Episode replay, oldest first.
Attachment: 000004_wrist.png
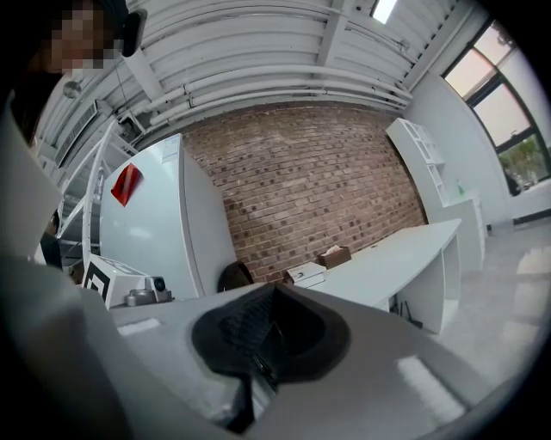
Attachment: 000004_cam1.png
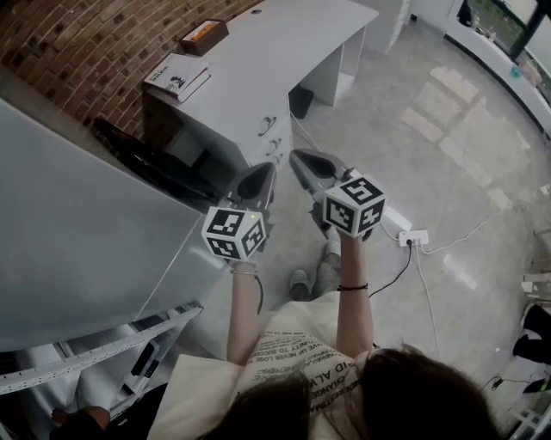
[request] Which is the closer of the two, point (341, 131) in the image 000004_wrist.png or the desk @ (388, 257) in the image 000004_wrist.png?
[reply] The desk @ (388, 257) in the image 000004_wrist.png, it seems.
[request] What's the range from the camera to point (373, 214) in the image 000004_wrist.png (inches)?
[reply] The depth is 41.0 inches.
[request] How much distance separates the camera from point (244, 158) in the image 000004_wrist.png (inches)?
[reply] 42.2 inches, roughly.
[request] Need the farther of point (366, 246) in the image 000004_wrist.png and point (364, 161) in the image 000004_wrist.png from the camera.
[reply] Point (364, 161) in the image 000004_wrist.png is more distant.
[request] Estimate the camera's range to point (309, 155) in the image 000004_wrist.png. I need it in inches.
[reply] Close to 43.8 inches.
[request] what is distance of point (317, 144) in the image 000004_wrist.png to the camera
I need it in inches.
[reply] 45.1 inches, roughly.
